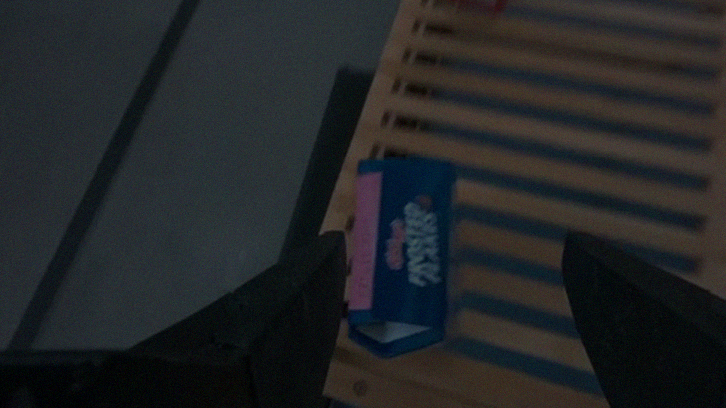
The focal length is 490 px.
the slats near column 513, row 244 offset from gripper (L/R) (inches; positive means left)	-2
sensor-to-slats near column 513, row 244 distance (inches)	12
